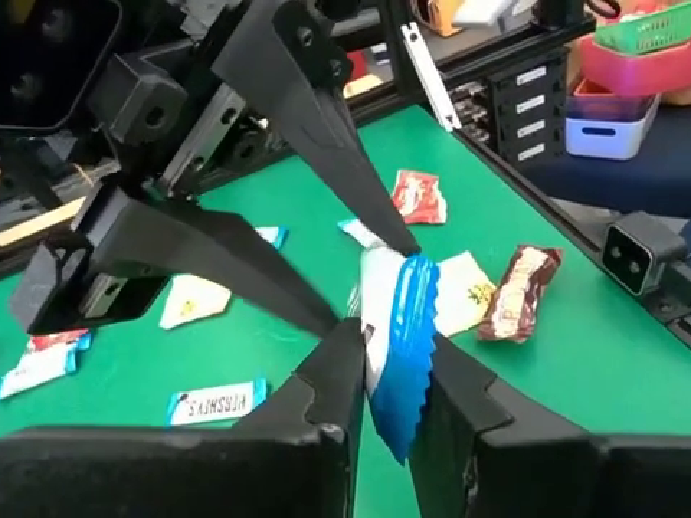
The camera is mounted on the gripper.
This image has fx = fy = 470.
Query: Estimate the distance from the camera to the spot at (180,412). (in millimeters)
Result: Roughly 387 mm
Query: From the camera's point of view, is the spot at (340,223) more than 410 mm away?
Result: Yes
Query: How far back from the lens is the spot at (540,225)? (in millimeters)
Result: Roughly 434 mm
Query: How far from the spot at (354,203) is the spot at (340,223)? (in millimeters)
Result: Roughly 386 mm
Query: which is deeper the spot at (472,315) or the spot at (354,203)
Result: The spot at (472,315)
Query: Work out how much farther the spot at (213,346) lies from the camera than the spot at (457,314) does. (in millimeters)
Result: Roughly 61 mm
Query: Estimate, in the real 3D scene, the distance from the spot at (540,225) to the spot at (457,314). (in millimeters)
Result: Roughly 129 mm
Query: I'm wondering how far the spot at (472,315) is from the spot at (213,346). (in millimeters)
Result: Roughly 240 mm
